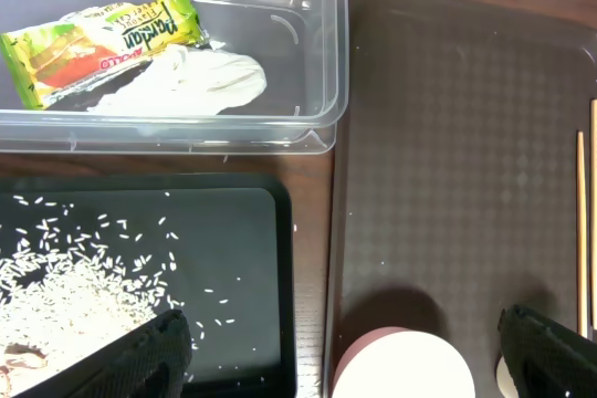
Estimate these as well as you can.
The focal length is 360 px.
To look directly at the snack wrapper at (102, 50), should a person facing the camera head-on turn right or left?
Right.
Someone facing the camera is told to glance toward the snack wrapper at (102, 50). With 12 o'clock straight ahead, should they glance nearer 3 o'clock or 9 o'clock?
3 o'clock.
